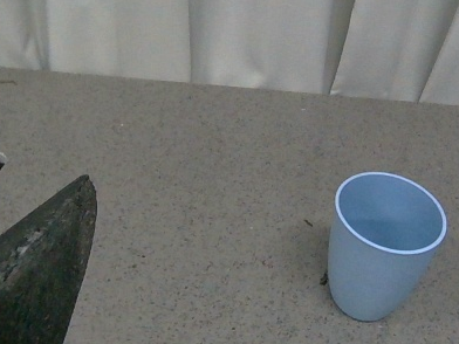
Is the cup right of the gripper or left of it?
right
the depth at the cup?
38.7 cm
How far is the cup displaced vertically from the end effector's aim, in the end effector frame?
down 21.2 cm
